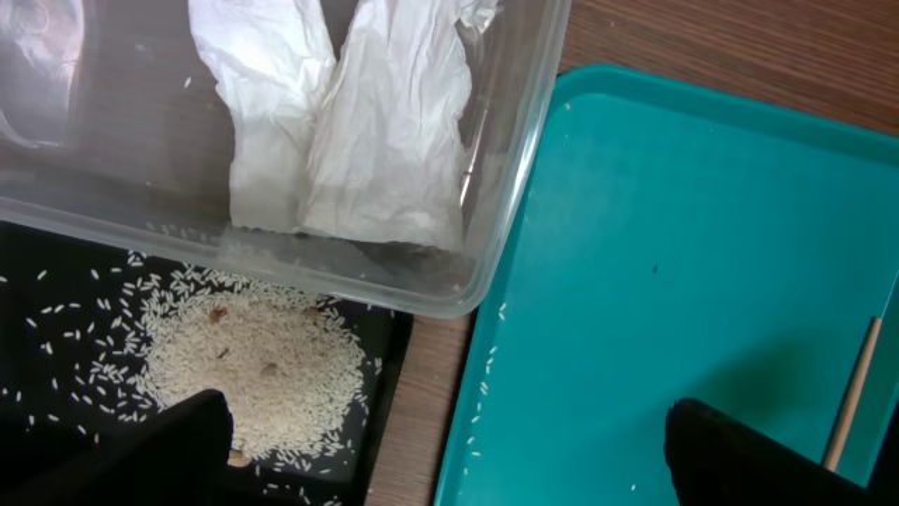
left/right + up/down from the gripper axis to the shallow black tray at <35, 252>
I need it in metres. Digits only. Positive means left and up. [0.255, -0.049]
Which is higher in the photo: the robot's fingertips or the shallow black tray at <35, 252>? the shallow black tray at <35, 252>
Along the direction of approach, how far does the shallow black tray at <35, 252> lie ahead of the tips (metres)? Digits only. 0.178
